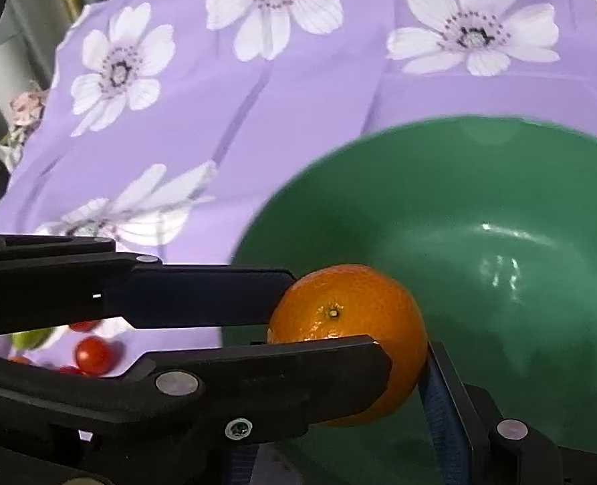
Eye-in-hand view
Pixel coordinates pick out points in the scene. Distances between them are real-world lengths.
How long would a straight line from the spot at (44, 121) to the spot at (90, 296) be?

about 31.7 inches

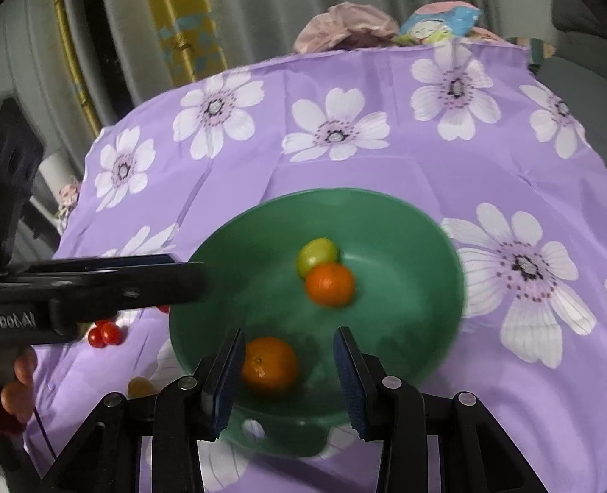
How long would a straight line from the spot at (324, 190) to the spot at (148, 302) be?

about 7.4 inches

